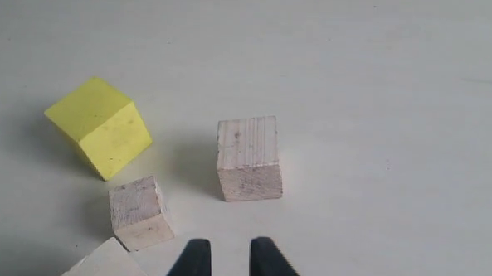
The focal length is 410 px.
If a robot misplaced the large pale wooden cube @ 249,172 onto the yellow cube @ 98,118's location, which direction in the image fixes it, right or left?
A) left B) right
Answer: B) right
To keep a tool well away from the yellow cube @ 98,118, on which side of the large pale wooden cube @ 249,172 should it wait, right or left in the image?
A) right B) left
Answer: A) right
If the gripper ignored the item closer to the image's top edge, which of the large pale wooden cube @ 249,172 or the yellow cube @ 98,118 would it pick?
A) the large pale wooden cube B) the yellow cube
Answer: A) the large pale wooden cube
